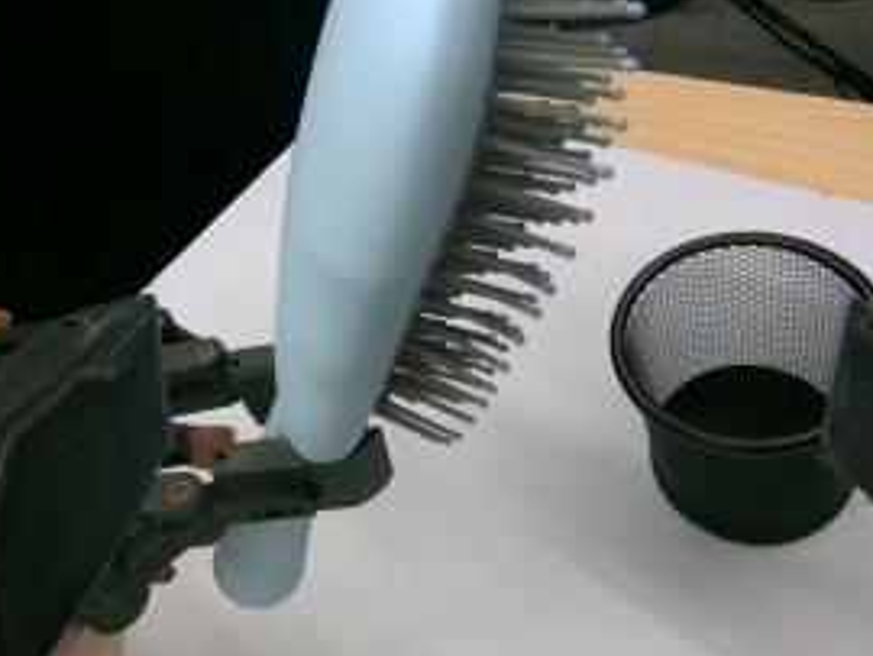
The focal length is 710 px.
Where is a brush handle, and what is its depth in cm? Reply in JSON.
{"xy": [396, 92], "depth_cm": 10.3}
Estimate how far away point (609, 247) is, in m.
0.41
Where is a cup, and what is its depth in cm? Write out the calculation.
Location: (732, 315)
Endpoints: (712, 531), (756, 234)
Size in pixels = √((756 - 712)² + (531 - 234)²) = 300 px
True size ≈ 12.2 cm
Depth = focal length · true size / size in pixels = 710 · 12.2 / 300 = 28.9 cm
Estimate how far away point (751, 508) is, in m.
0.26
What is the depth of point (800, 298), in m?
0.27
